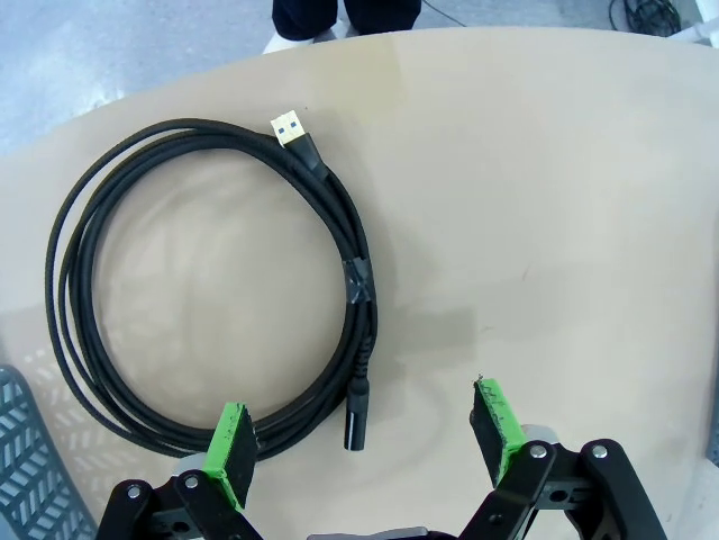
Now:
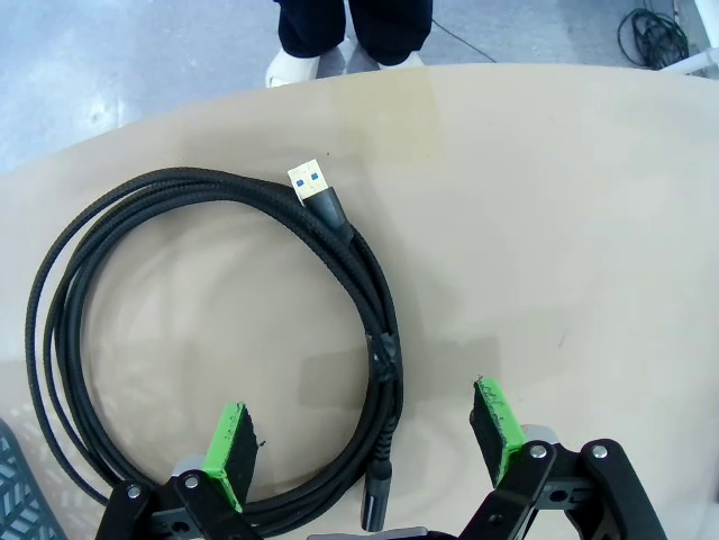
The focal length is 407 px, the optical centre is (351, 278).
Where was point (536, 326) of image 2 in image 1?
[501, 258]
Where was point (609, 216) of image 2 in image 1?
[568, 160]
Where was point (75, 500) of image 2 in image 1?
[83, 441]
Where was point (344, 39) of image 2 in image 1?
[337, 22]
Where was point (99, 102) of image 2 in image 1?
[99, 92]
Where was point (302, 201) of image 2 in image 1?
[283, 145]
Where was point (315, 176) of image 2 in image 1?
[293, 124]
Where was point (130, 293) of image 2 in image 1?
[137, 235]
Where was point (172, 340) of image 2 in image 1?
[173, 275]
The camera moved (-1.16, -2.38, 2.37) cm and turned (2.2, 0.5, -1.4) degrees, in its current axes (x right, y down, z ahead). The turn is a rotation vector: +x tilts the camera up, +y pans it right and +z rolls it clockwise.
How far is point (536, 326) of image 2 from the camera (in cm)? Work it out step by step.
In image 1: (501, 258)
Lens distortion: too large to triangulate
Estimated depth: about 18.0 cm
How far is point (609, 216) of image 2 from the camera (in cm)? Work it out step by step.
In image 1: (568, 160)
Lens distortion: too large to triangulate
Estimated depth: about 18.2 cm
